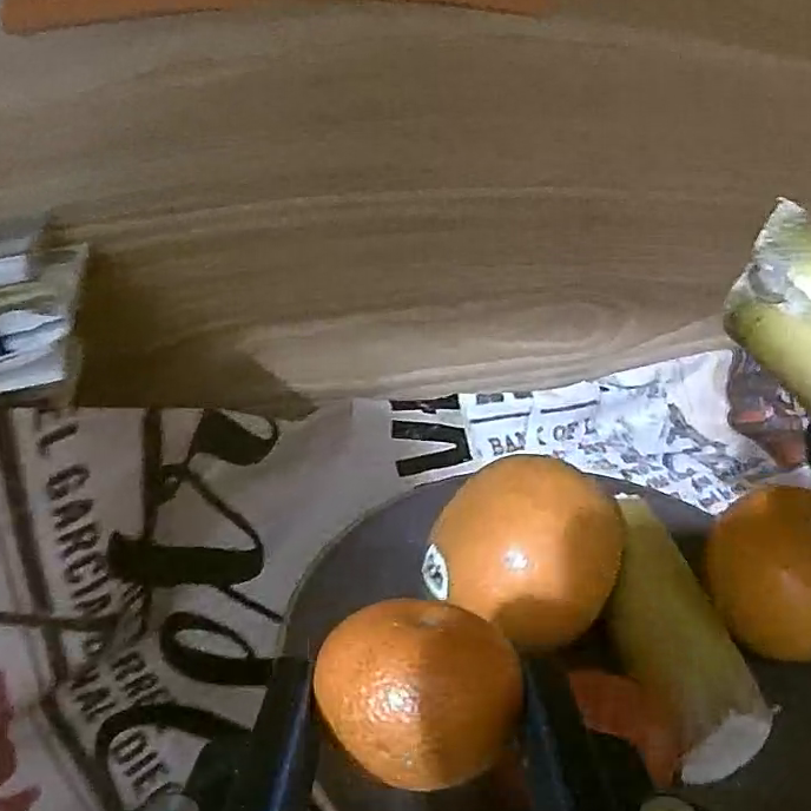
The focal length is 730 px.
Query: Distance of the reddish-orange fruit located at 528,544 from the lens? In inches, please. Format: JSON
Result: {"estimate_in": 8.3}
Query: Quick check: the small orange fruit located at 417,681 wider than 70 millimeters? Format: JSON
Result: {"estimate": false}
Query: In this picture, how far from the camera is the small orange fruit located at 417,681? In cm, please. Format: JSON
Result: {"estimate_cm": 10.2}
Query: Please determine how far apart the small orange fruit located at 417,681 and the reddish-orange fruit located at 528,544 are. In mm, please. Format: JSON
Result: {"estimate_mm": 114}
